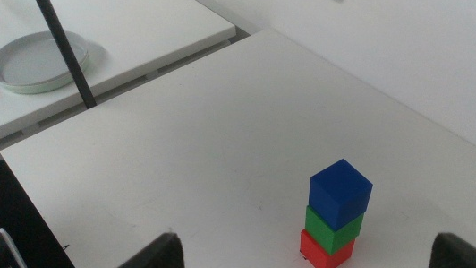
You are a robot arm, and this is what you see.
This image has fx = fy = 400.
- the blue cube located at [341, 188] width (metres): 0.07
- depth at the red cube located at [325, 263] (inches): 20
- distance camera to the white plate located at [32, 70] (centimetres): 80
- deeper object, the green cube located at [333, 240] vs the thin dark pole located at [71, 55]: thin dark pole
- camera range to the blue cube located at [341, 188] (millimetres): 433
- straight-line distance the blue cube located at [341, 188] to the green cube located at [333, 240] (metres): 0.07
